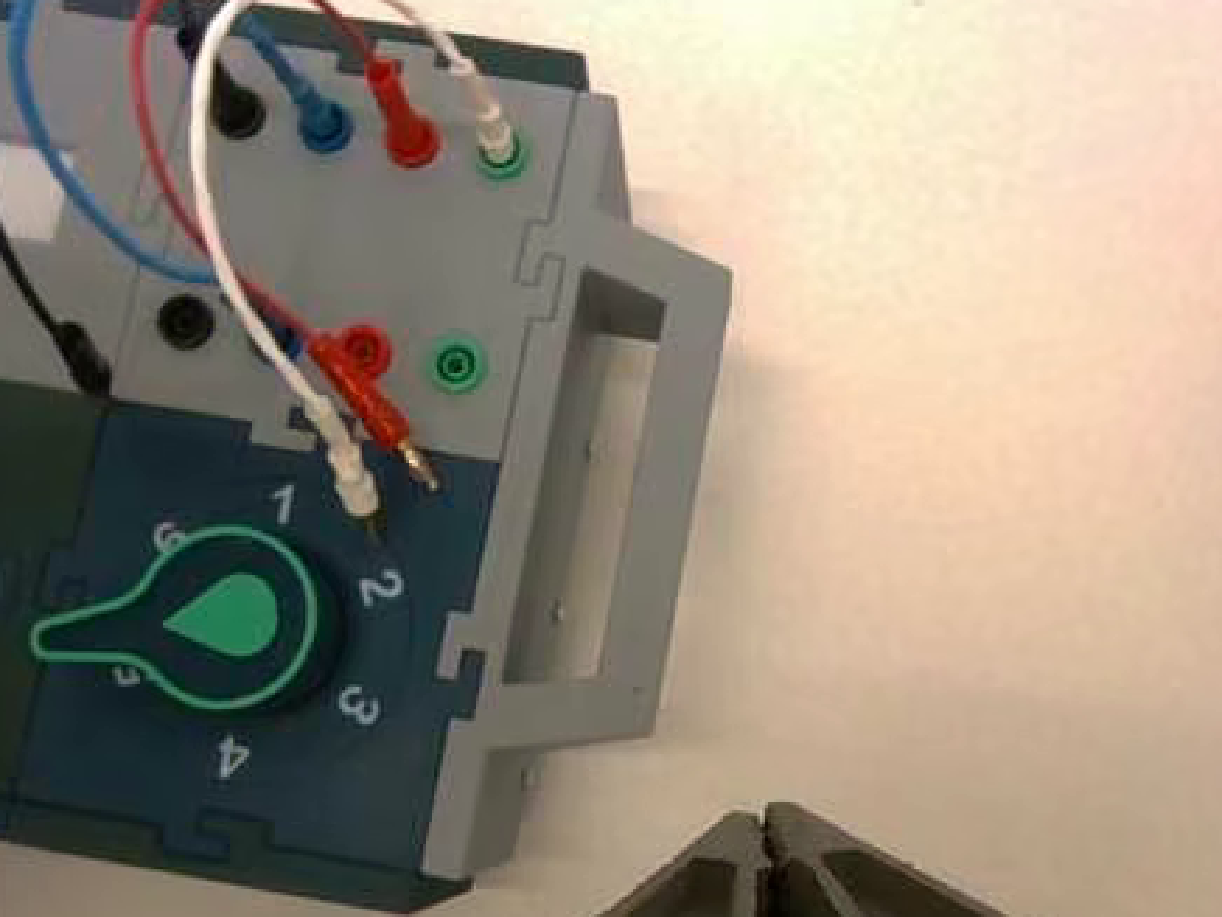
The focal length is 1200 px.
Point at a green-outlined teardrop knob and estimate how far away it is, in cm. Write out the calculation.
Pixel: (217, 629)
Edge pixels: (167, 694), (218, 525)
Span in the image = √((218 − 167)² + (694 − 525)²) = 177 px
Real span ≈ 3.9 cm
Distance = focal length × real span ÷ span in the image = 1200 × 3.9 ÷ 177 = 26.4 cm
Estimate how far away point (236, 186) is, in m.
0.298
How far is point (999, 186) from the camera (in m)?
0.386
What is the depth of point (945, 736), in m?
0.364
